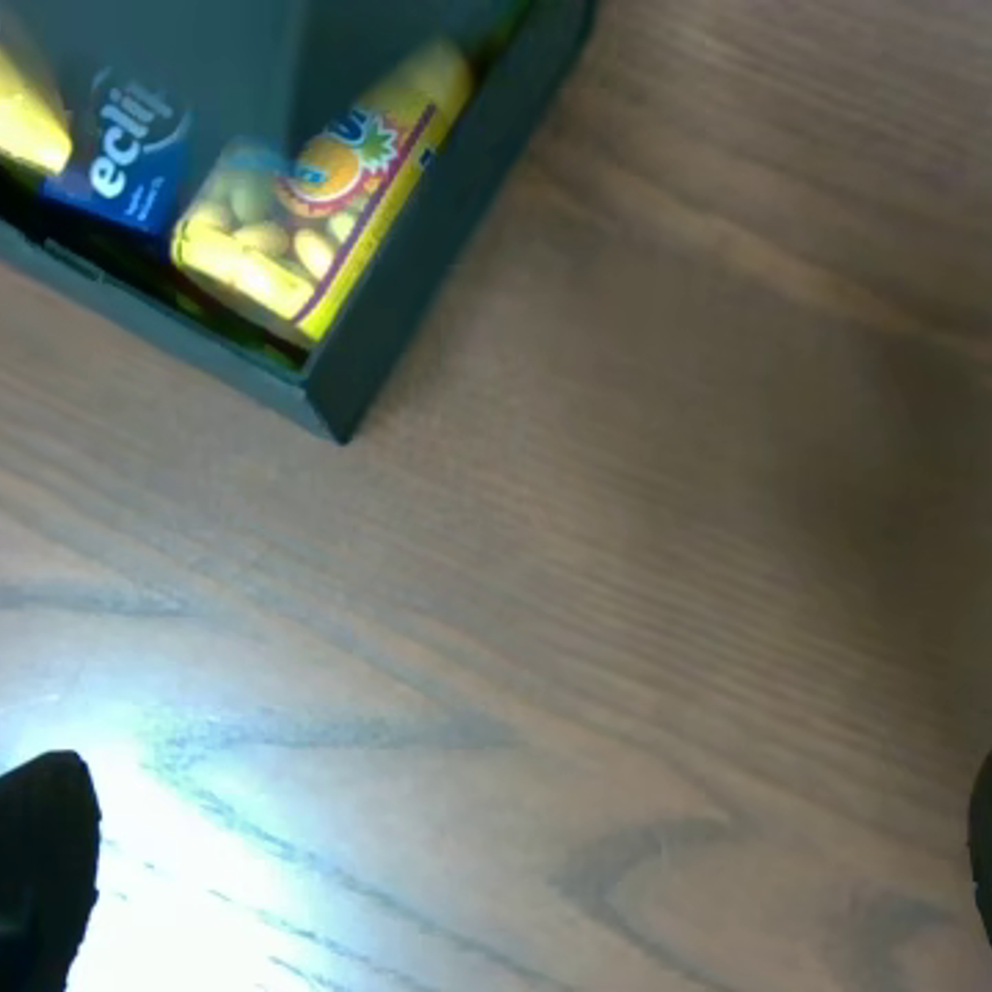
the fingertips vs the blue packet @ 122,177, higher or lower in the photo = Lower.
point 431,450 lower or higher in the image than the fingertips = Higher.
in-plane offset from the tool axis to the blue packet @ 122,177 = 11.5 centimetres left / 4.7 centimetres up.
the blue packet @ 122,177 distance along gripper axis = 19.5 centimetres.
